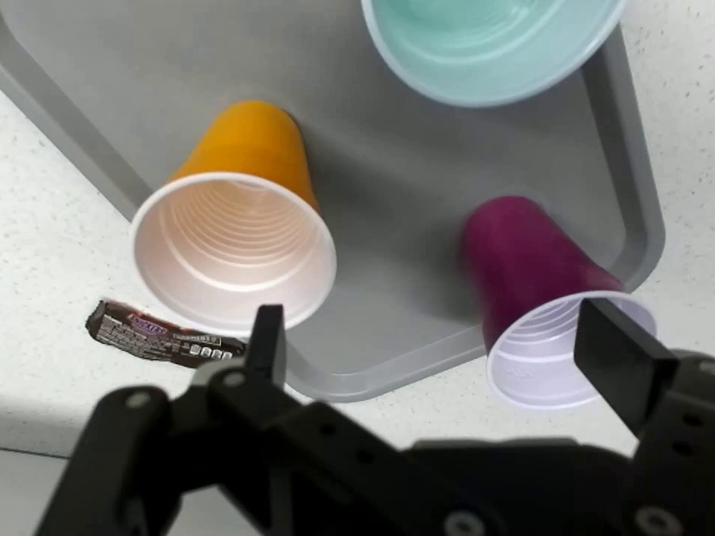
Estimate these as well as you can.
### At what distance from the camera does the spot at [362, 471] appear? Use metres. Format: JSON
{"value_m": 0.08}

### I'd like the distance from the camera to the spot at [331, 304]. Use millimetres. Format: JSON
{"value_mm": 424}

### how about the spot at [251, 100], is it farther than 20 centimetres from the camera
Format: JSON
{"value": true}

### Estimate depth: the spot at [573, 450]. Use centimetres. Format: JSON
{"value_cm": 9}

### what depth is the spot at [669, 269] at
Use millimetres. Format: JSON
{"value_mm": 432}

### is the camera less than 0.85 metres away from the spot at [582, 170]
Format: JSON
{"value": true}

